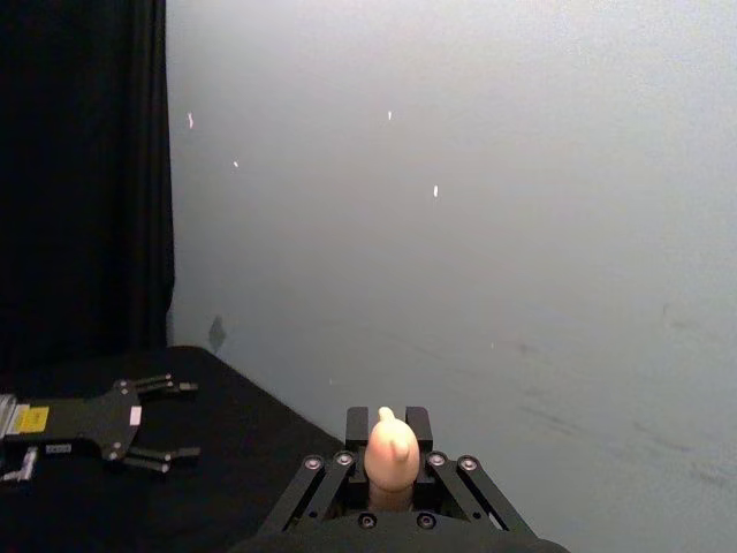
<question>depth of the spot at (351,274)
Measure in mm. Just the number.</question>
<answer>602</answer>
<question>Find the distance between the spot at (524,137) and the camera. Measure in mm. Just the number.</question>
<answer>423</answer>
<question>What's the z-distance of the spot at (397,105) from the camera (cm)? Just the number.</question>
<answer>52.6</answer>
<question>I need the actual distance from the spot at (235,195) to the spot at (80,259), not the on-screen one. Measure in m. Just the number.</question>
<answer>0.384</answer>
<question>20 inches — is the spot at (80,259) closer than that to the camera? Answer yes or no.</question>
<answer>no</answer>
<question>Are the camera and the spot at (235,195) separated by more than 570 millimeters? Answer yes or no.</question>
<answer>yes</answer>
